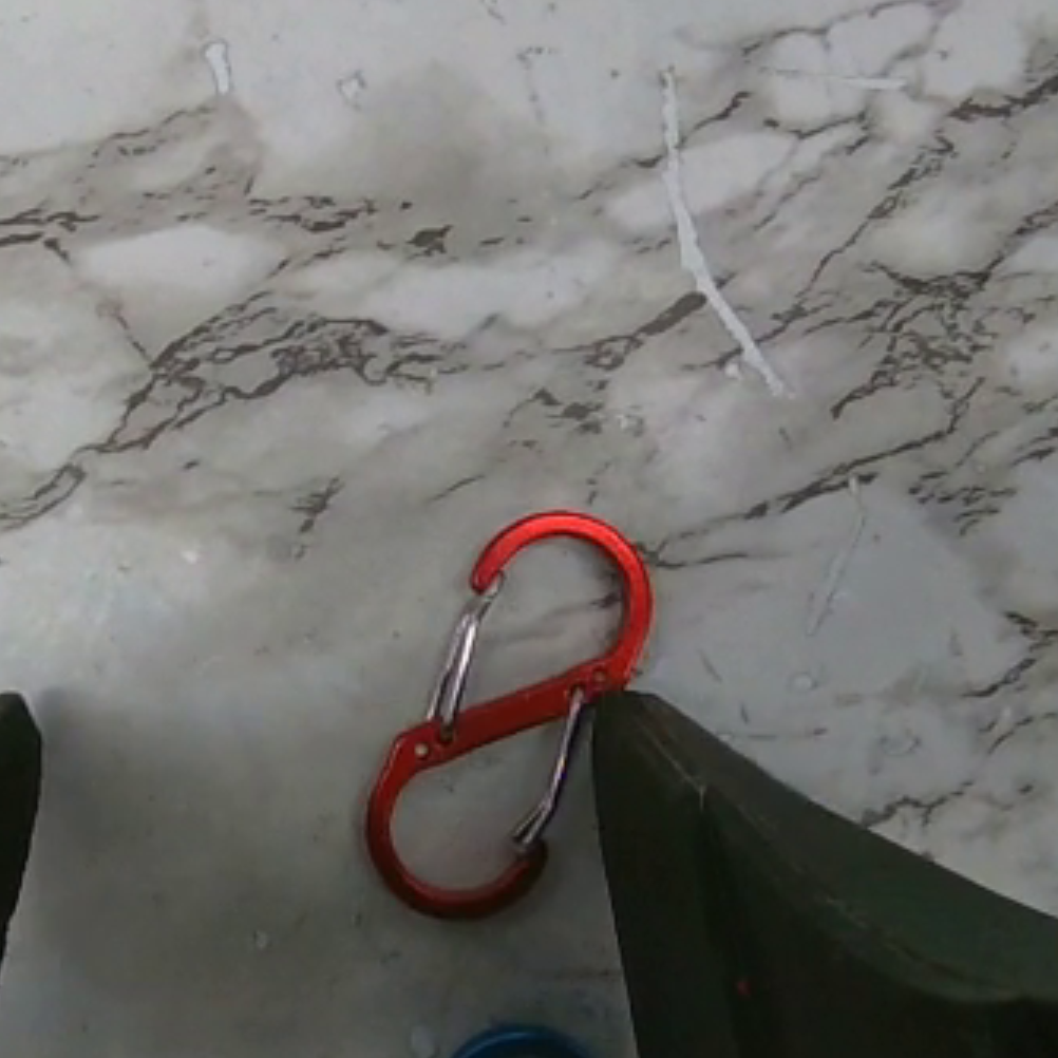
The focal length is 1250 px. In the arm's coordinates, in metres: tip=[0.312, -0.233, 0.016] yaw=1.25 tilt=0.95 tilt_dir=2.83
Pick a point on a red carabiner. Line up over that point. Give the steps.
Red carabiner: at (451, 733)
Spot straight below the gripper: (317, 720)
Error right in the image ≈ 0.016 m
Error up in the image ≈ -0.001 m
Image right, in the arm's axes = (cos(yaw), sin(yaw)) = (cos(1.25), sin(1.25)) = (0.315, 0.949)
Image up, in the arm's axes = (-sin(yaw), cos(yaw)) = (-0.949, 0.315)
Move = error right × image right + error up × image up = 0.016 × (0.315, 0.949) + (-0.001) × (-0.949, 0.315) = (0.006, 0.015) m
Target = tip + move = (0.312, -0.233) + (0.006, 0.015) = (0.318, -0.218) m
Distance to move = √(0.006² + 0.015²) = 0.016 m
Already lined up (within 0.02 m)? 0.016 < 0.02, so yes
